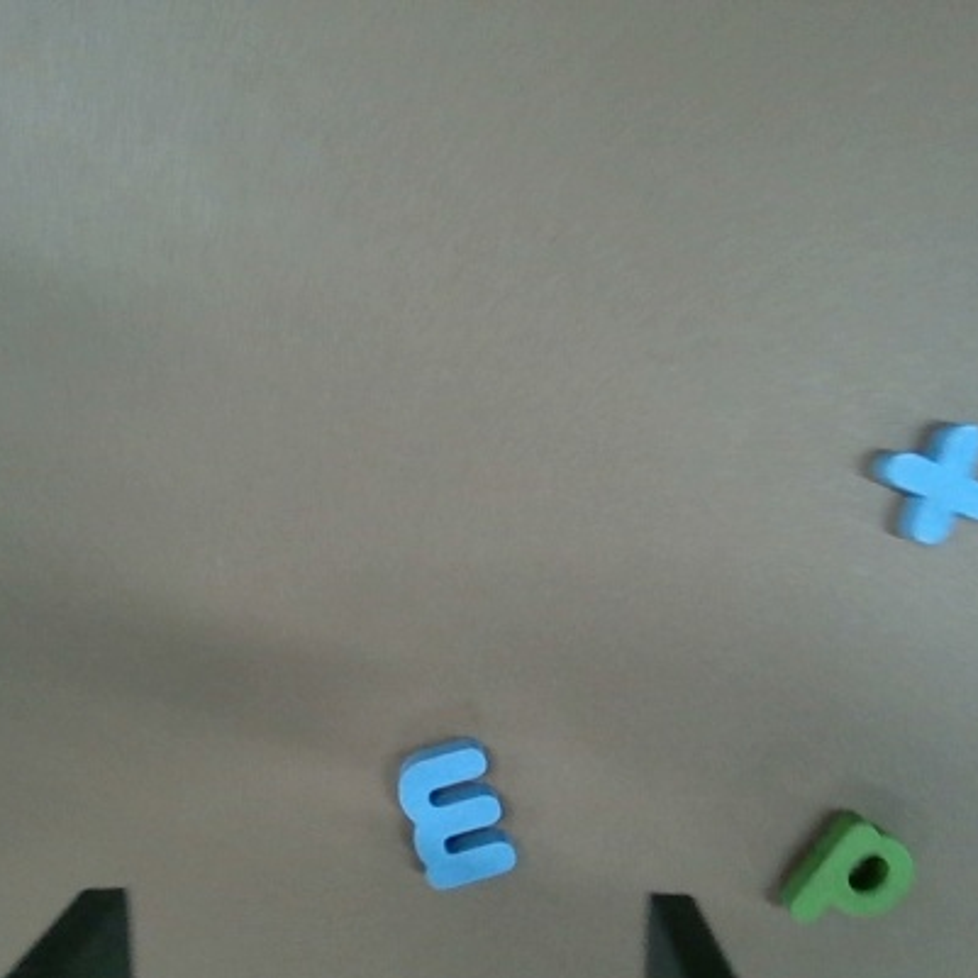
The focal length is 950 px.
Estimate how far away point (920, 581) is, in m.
0.240
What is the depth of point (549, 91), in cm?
21.3
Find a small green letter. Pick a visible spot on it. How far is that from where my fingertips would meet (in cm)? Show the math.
Where the fingertips would meet: at (387, 953), depth ≈ 16.4 cm
Small green letter: at (859, 871), depth ≈ 25.7 cm
Ahead = object depth - fingertip depth = 25.7 - 16.4 = 9.3 cm
Right of the fingertips ≈ 12.3 cm
Down from the fingertips ≈ 1.3 cm
Straight-line distance = sqrt(ahead^2 + right^2 + down^2) = sqrt(9.3^2 + 12.3^2 + 1.3^2) = 15.5 cm
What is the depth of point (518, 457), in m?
0.231
